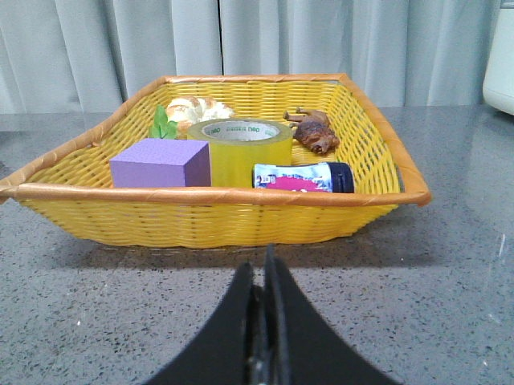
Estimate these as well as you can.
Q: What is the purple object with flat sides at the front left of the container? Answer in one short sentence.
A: It is a purple block.
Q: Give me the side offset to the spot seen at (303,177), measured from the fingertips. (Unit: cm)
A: 3.3 centimetres to the right
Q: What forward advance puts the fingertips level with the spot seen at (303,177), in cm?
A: 19.1 centimetres
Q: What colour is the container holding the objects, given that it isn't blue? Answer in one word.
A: Yellow
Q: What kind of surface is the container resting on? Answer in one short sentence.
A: It is resting on a grey, speckled surface.
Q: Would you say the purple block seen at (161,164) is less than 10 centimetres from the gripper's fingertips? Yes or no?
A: no
